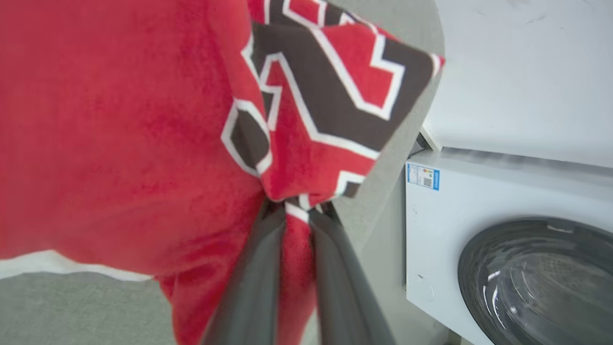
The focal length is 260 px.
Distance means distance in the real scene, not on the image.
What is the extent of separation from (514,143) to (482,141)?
0.08m

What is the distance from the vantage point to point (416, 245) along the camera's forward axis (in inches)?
35.50

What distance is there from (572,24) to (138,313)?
667mm

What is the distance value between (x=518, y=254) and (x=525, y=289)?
13.0cm

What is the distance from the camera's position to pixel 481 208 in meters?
0.75

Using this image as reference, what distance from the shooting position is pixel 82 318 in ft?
0.45

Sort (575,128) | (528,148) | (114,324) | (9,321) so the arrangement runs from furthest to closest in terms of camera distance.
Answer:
(528,148) → (575,128) → (114,324) → (9,321)

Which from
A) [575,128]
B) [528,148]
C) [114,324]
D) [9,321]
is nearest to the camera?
[9,321]

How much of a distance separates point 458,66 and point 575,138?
0.33 metres

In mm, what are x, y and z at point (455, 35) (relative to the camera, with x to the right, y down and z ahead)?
(302, -278, 524)

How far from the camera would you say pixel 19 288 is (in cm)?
11.6

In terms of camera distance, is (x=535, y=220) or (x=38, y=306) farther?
(x=535, y=220)

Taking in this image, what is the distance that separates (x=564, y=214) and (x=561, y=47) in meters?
0.38

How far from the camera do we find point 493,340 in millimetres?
863

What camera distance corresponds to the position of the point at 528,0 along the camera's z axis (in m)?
0.40

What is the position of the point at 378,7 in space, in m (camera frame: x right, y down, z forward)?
(0.061, -0.139, 0.216)

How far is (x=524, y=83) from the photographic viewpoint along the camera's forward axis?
0.55 m

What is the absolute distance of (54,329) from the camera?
13.0 cm

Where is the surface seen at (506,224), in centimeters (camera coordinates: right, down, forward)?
(53.3, 13.8, 70.7)

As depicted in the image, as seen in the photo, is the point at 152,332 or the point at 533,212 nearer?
the point at 152,332

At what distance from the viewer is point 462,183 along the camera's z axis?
2.542 feet

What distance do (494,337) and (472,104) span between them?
75.8cm

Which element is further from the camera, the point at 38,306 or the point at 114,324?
the point at 114,324
